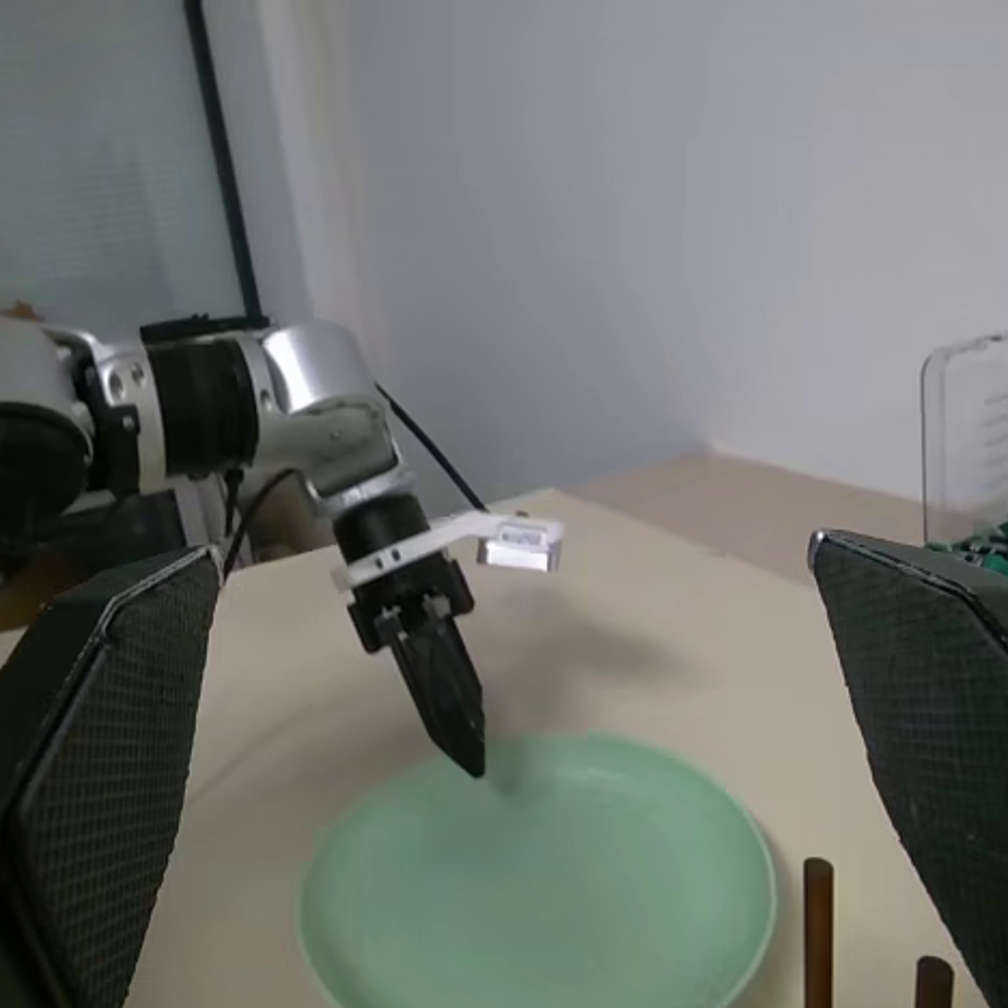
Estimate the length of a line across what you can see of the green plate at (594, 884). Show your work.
Real span ≈ 19.0 cm
Edge pixels: (304, 884), (774, 884)
Span in the image = 774 - 304 = 470 px
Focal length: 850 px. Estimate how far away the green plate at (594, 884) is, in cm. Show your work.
Distance = focal length * real span / span in the image = 850 * 19.0 / 470 = 34.4 cm
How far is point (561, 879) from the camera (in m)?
0.360
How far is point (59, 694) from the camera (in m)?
0.066
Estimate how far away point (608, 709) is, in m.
0.481
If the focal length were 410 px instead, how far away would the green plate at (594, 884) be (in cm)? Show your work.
Distance = focal length * real span / span in the image = 410 * 19.0 / 470 = 16.6 cm
